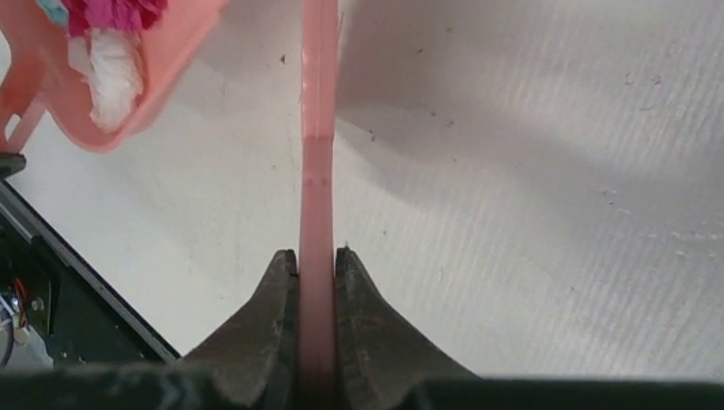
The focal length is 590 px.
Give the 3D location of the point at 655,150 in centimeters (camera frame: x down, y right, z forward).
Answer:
(-1.9, 10.2, 21.1)

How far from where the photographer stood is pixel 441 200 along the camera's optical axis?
267 mm

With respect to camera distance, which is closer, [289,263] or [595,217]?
[289,263]

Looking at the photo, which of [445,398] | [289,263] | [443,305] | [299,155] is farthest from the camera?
[299,155]

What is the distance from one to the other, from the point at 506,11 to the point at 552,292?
0.373 ft

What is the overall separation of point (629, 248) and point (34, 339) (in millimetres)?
593

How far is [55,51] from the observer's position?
302 mm

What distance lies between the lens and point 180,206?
395mm

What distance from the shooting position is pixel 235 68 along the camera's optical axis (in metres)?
0.339

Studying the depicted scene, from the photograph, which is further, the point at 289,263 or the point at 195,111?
the point at 195,111

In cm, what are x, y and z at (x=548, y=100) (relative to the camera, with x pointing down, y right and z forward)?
(-4.1, 7.2, 23.1)

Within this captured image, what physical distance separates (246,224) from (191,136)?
7.2cm

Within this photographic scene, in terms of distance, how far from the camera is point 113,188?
0.447m

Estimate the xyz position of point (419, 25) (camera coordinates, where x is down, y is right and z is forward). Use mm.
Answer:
(-79, 25, 259)

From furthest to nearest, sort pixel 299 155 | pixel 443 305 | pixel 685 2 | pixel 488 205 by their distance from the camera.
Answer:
pixel 299 155, pixel 443 305, pixel 488 205, pixel 685 2

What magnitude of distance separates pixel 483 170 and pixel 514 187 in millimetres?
15

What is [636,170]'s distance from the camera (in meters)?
0.215

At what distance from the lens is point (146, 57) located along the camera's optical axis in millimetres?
271

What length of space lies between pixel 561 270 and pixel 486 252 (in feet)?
0.106

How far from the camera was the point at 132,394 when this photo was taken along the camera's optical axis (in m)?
0.033

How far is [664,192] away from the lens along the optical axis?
8.30 inches

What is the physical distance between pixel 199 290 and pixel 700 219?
0.981ft

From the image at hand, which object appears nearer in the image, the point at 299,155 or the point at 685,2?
the point at 685,2
